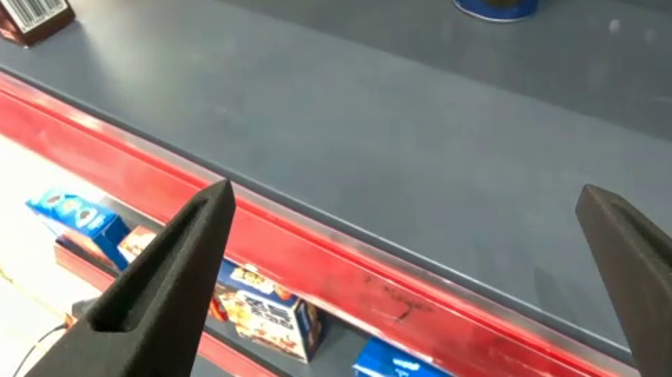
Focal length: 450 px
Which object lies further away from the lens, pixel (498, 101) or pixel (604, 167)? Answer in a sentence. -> When pixel (498, 101) and pixel (604, 167) are compared by camera distance, the farther is pixel (498, 101).
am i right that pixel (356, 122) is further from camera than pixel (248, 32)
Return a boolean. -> False
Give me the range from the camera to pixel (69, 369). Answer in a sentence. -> The camera is separated from pixel (69, 369) by 7.1 centimeters.
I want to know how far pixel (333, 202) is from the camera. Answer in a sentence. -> The camera is separated from pixel (333, 202) by 22.5 centimeters.
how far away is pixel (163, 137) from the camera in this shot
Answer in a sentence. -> The camera sees pixel (163, 137) at a depth of 25.7 centimeters.
